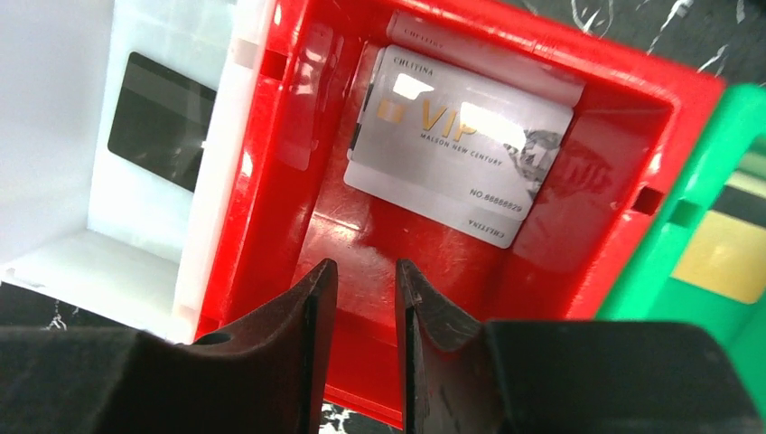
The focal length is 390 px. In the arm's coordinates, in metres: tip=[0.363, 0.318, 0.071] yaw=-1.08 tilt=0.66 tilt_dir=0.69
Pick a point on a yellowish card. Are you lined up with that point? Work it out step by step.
Yellowish card: at (723, 258)
Going straight down, the gripper lands at: (382, 233)
Error right in the picture: about 0.161 m
Error up in the picture: about -0.008 m
Picture right, in the arm's axes = (cos(yaw), sin(yaw)) = (cos(-1.08), sin(-1.08)) = (0.471, -0.882)
Picture up, in the arm's axes = (-sin(yaw), cos(yaw)) = (0.882, 0.471)
Move = error right * picture right + error up * picture up = 0.161 * (0.471, -0.882) + (-0.008) * (0.882, 0.471) = (0.069, -0.146) m
Goal = tip + move = (0.363, 0.318) + (0.069, -0.146) = (0.432, 0.172) m
Length of the move = sqrt(0.069^2 + (-0.146)^2) = 0.161 m
Lined up (within 0.02 m)? 0.161 >= 0.02, so no
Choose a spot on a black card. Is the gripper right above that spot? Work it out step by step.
Black card: at (163, 122)
Going straight down, the gripper lands at: (382, 233)
Error right in the picture: about -0.113 m
Error up in the picture: about 0.056 m
Picture right, in the arm's axes = (cos(yaw), sin(yaw)) = (cos(-1.08), sin(-1.08)) = (0.471, -0.882)
Picture up, in the arm's axes = (-sin(yaw), cos(yaw)) = (0.882, 0.471)
Move = error right * picture right + error up * picture up = -0.113 * (0.471, -0.882) + 0.056 * (0.882, 0.471) = (-0.004, 0.126) m
Goal = tip + move = (0.363, 0.318) + (-0.004, 0.126) = (0.359, 0.444) m
Length of the move = sqrt((-0.004)^2 + 0.126^2) = 0.126 m
Lined up (within 0.02 m)? 0.126 >= 0.02, so no
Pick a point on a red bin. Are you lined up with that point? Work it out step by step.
Red bin: at (632, 117)
Going straight down, the gripper lands at: (382, 233)
Error right in the picture: about 0.087 m
Error up in the picture: about 0.055 m
Picture right, in the arm's axes = (cos(yaw), sin(yaw)) = (cos(-1.08), sin(-1.08)) = (0.471, -0.882)
Picture up, in the arm's axes = (-sin(yaw), cos(yaw)) = (0.882, 0.471)
Move = error right * picture right + error up * picture up = 0.087 * (0.471, -0.882) + 0.055 * (0.882, 0.471) = (0.089, -0.051) m
Goal = tip + move = (0.363, 0.318) + (0.089, -0.051) = (0.452, 0.267) m
Length of the move = sqrt(0.089^2 + (-0.051)^2) = 0.103 m
Lined up (within 0.02 m)? 0.103 >= 0.02, so no
